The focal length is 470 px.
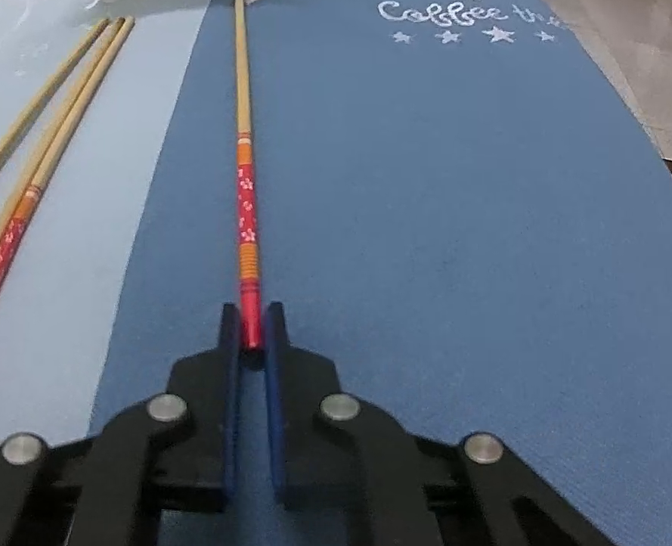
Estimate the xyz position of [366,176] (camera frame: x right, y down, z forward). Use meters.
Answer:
(0.011, -0.035, 0.166)

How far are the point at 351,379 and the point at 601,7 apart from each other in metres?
1.84

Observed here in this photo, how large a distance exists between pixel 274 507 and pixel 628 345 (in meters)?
0.12

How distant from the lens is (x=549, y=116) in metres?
0.18

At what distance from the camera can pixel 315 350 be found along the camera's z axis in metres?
0.13

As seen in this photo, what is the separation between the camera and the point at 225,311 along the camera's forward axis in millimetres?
120

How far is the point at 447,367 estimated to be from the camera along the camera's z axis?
0.13m

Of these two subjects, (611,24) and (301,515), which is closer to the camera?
(301,515)

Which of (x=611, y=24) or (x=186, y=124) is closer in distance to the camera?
(x=186, y=124)

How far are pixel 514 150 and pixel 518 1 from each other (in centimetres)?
15.2

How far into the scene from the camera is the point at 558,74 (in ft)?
0.67

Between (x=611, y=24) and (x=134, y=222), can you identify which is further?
(x=611, y=24)

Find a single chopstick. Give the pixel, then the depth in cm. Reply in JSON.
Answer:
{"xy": [242, 134], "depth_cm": 17.3}

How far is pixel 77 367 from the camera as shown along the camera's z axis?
0.12 m

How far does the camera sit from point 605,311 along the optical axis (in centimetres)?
13.5

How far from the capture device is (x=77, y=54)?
0.22 metres

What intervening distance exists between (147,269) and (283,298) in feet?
0.15

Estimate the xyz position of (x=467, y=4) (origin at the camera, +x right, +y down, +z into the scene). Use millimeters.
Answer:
(88, -159, 243)
